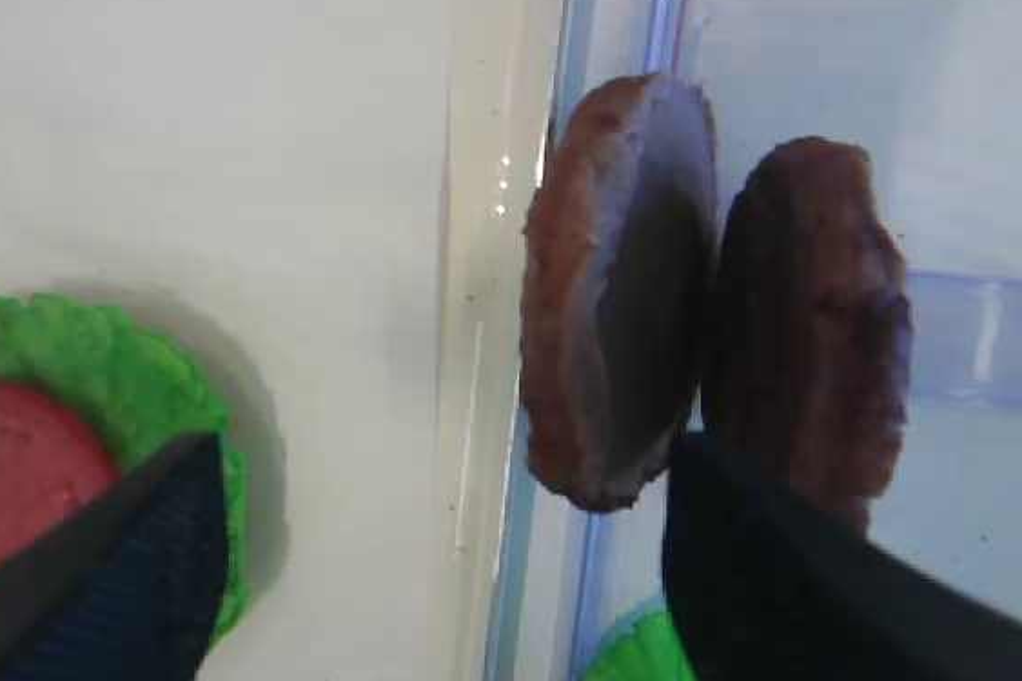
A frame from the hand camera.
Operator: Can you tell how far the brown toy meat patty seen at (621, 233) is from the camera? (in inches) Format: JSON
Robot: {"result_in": 6.4}
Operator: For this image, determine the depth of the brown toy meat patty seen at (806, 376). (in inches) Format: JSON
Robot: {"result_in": 5.9}
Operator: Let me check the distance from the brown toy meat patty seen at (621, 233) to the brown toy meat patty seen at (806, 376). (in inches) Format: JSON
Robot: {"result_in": 1.6}
